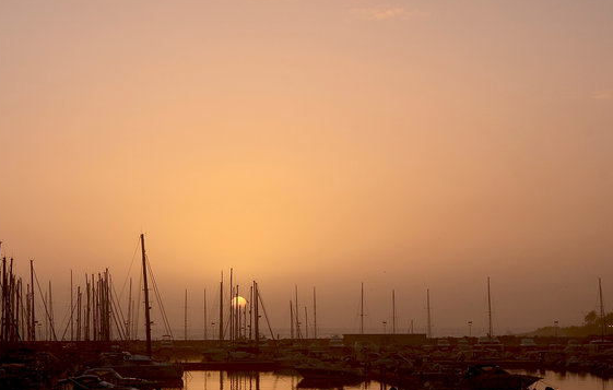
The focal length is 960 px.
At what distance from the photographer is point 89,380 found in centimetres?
6275

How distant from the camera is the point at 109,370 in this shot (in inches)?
2918

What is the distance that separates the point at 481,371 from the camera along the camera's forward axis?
73.3m

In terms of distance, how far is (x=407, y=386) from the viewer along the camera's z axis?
78824 millimetres
